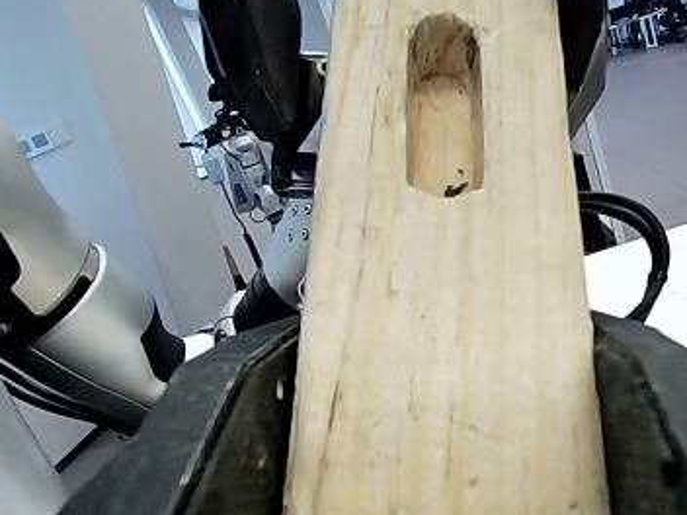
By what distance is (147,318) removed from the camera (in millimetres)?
388

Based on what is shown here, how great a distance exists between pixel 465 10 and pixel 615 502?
80 mm

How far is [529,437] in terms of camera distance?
2.78 inches

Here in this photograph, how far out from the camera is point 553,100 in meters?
0.090

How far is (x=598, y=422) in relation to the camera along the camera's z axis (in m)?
0.069

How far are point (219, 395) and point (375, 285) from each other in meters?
0.024

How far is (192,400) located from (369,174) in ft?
0.131

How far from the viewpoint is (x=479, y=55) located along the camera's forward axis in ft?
0.315

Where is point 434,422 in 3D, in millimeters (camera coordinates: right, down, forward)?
(11, 21, 73)

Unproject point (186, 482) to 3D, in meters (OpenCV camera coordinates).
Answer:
(-0.014, 0.021, 0.057)

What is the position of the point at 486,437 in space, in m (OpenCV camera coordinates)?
(0.018, 0.023, 0.072)

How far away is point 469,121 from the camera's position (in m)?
0.097

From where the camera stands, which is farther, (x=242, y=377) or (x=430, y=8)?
(x=430, y=8)

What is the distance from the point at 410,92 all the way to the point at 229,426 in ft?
0.203

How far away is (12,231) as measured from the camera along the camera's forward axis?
334mm

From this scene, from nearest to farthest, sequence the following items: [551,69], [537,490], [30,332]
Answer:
[537,490] < [551,69] < [30,332]

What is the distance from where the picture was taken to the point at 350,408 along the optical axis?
74 mm

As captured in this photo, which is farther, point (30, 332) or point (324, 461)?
point (30, 332)

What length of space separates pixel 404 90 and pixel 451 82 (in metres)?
0.012

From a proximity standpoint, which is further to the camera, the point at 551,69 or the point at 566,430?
the point at 551,69

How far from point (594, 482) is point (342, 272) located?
42 mm

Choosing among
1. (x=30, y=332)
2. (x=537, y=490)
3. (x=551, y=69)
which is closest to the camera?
(x=537, y=490)

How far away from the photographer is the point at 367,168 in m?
0.089
